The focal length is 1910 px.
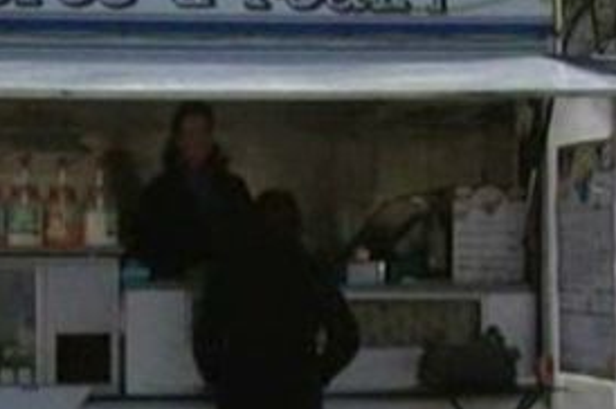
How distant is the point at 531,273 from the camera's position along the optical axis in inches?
337

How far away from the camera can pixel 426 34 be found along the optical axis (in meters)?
8.39

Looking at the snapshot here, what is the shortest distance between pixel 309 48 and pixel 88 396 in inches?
69.6

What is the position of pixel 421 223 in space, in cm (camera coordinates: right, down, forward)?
(52, 9, 875)

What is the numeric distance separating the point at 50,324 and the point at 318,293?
1219 millimetres

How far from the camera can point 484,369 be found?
8071 mm

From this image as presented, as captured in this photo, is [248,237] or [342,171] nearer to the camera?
[248,237]

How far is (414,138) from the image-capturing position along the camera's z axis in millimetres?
8985

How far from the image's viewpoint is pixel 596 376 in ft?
25.6

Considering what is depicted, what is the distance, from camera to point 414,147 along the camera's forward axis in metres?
8.99

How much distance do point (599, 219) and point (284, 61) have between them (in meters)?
1.44

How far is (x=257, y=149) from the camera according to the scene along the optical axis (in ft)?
29.2

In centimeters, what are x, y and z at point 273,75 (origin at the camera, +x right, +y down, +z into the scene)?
(-14, -50, 742)

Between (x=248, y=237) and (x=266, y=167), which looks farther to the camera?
(x=266, y=167)

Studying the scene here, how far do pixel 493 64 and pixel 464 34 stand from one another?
53cm

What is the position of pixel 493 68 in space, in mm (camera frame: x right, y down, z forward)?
(738, -541, 7723)

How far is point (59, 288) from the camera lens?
7950 mm

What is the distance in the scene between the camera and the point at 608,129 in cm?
763

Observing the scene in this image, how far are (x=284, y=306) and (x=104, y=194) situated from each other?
49.0 inches

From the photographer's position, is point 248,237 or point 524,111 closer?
point 248,237

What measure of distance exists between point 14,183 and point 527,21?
92.2 inches
